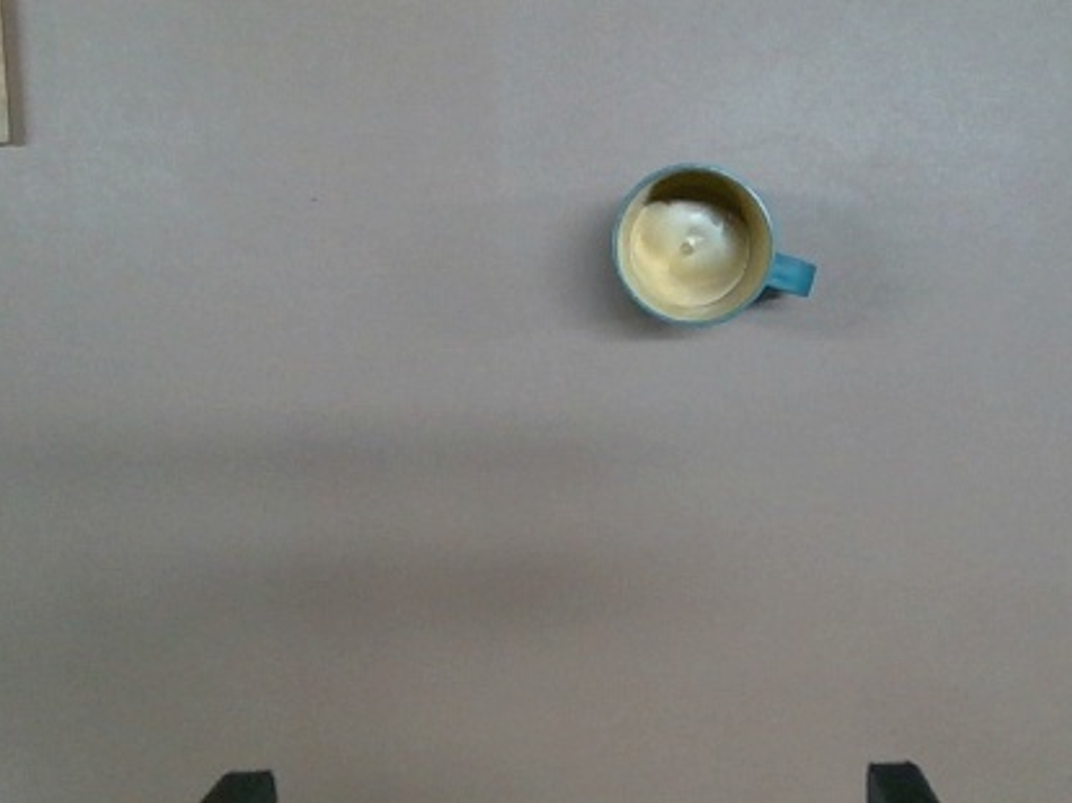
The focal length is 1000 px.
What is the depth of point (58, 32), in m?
0.587
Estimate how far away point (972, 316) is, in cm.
59.7
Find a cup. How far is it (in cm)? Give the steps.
Position in the image: (698, 256)
Edge pixels: (619, 268), (772, 221)
Apparent span = √((772 - 619)² + (268 - 221)²) = 160 px
Real span ≈ 9.0 cm
Depth = focal length × real span / apparent span = 1000 × 9.0 / 160 = 56.2 cm
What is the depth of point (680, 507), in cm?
62.1
